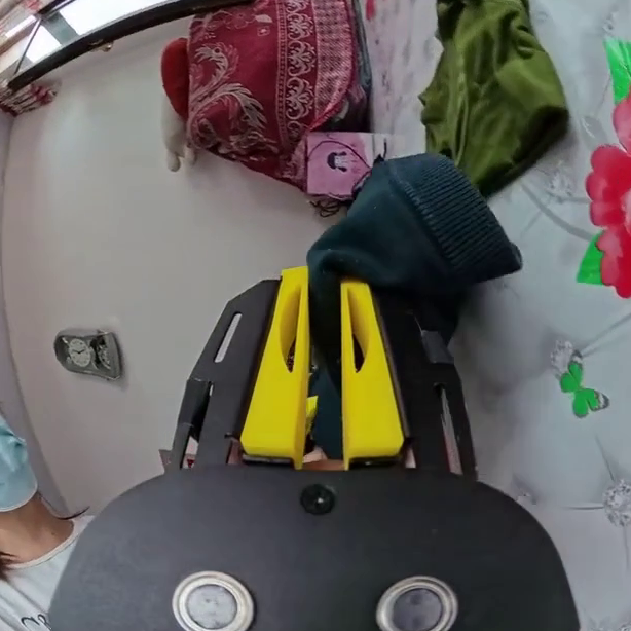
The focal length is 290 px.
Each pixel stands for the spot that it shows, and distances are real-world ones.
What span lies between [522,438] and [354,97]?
935 millimetres

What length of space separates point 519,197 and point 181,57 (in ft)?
4.271

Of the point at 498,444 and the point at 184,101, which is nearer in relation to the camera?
the point at 498,444

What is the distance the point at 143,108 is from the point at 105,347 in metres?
1.368

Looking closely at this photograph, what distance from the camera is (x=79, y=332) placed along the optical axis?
4.670 feet

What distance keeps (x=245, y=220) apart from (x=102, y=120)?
111.3cm

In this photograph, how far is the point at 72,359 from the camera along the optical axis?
1444 mm

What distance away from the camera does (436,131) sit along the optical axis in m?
0.335

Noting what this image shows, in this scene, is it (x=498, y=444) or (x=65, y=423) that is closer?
(x=498, y=444)

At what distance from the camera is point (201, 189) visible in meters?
1.241

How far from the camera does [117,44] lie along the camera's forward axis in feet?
3.207

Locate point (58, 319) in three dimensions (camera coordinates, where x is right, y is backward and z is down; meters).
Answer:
(-1.651, -1.414, 0.083)

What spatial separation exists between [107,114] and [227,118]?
1055mm

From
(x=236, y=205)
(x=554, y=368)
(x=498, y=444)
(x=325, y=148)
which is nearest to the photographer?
(x=554, y=368)

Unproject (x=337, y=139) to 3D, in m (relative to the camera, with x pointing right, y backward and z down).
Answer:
(0.072, -0.775, -0.536)

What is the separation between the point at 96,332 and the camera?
1.415m

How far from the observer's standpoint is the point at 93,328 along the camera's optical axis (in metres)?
1.414

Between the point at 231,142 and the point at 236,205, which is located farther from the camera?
the point at 236,205

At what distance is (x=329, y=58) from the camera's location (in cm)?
67.4

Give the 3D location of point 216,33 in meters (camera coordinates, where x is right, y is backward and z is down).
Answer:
(-0.360, -0.677, -1.004)

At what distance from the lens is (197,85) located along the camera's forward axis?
0.767 metres

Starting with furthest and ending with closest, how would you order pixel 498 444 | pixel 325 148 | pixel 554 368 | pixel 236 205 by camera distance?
pixel 236 205 → pixel 325 148 → pixel 498 444 → pixel 554 368

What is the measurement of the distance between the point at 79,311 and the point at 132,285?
470 millimetres
